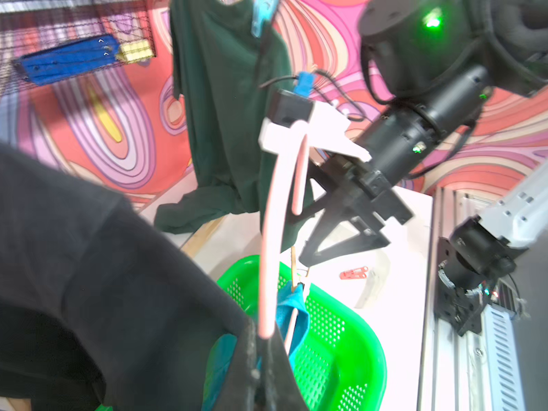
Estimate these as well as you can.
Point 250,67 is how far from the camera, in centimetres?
Roughly 31.3 cm.
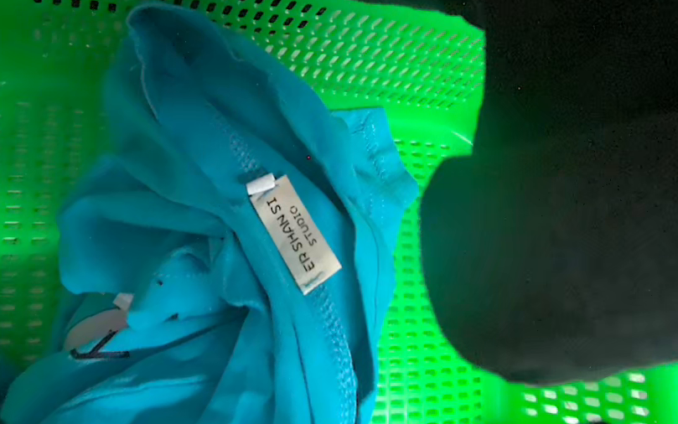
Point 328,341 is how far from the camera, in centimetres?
Roughly 19.4 cm.
